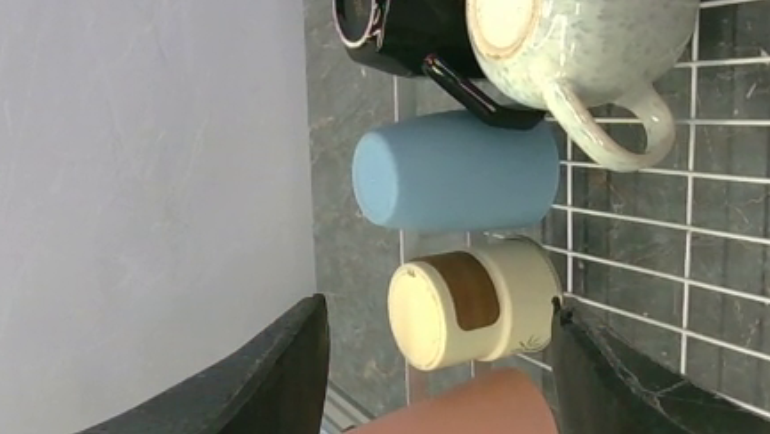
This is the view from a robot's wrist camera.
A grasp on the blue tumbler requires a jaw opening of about 66 mm.
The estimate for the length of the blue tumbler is 120 mm.
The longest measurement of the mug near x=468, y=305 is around 105 mm.
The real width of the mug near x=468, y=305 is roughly 66 mm.
